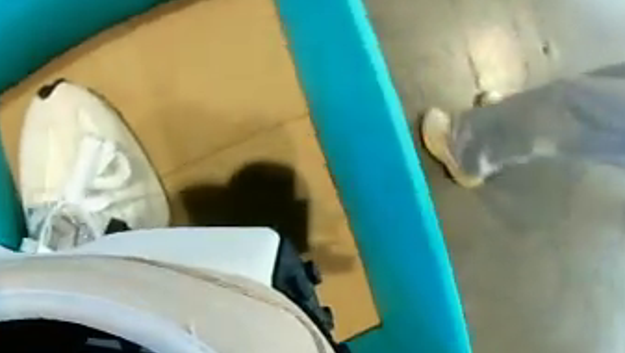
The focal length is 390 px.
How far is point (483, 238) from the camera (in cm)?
133.9
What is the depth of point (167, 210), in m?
0.292
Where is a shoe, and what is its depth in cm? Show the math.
Location: (438, 121)
Edges: (426, 112), (466, 186)
Size in pixels = √((466 - 426)² + (186 - 112)²) = 84 px
True size ≈ 27.2 cm
Distance from the camera = focal length · true size / size in pixels = 390 · 27.2 / 84 = 126.3 cm
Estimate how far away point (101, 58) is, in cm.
25.6
